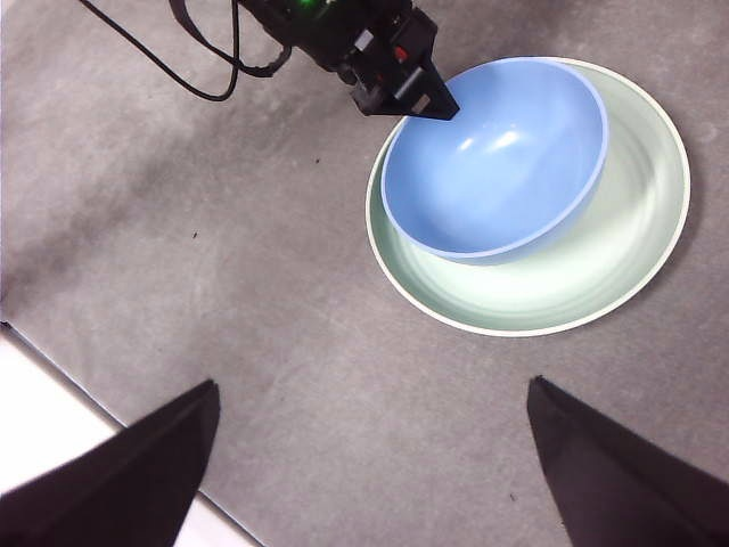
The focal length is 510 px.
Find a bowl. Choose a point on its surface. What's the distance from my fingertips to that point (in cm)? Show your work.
Where the fingertips would meet: at (377, 395), depth: about 12.3 cm
Bowl: at (496, 160), depth: about 36.3 cm
Ahead = object depth - fingertip depth = 36.3 - 12.3 = 24.0 cm
Right of the fingertips: about 8.5 cm
Down from the fingertips: about -10.9 cm
Distance = sqrt(ahead^2 + right^2 + down^2) = sqrt(24.0^2 + 8.5^2 + (-10.9)^2) = 27.7 cm
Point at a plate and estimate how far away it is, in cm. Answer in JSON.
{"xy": [638, 228], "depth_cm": 31.6}
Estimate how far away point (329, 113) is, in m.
0.435
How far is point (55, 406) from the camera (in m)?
0.418
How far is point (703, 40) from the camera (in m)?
0.353
